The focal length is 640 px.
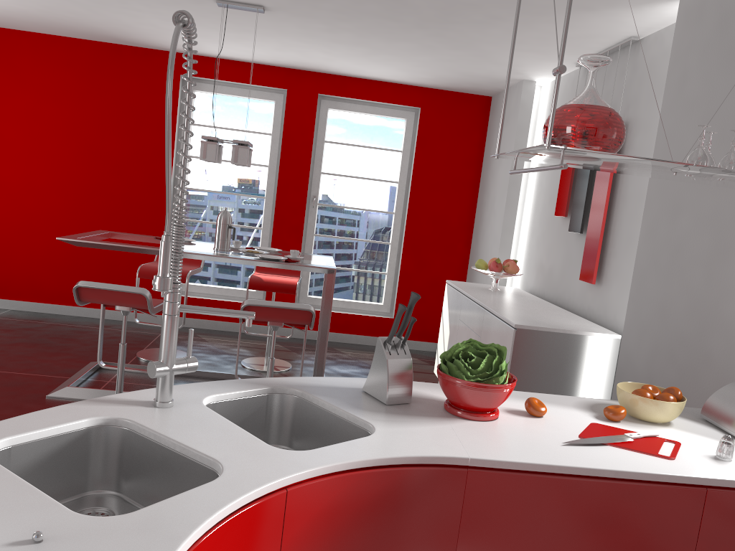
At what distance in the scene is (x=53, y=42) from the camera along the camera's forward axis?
585cm

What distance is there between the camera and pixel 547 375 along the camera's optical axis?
3.51 meters

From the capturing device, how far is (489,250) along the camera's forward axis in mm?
5749

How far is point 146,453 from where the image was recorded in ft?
4.70

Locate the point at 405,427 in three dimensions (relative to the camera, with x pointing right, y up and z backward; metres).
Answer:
(0.10, -0.39, -1.64)

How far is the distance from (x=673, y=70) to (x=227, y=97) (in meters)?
4.28

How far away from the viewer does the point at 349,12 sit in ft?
13.2

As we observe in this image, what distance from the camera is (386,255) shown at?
6490mm

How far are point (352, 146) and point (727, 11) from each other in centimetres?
402

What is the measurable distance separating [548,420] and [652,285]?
148 cm

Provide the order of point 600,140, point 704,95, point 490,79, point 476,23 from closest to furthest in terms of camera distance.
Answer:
1. point 600,140
2. point 704,95
3. point 476,23
4. point 490,79

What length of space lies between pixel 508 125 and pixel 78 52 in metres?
3.99

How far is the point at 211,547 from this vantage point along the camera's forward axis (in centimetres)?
110

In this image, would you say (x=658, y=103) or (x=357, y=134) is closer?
(x=658, y=103)

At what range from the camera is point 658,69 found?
141 inches

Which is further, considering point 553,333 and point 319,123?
point 319,123

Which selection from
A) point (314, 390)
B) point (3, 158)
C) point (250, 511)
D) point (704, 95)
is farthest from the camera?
point (3, 158)

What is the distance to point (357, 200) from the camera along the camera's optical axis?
6396 mm

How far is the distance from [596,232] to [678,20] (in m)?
1.34

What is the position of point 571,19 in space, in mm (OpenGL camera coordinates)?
(1158, 1455, -3608)

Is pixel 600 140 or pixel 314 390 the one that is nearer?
pixel 600 140

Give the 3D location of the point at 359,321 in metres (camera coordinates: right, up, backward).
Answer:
(-0.08, -0.47, -6.43)

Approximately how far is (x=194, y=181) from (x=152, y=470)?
16.9ft
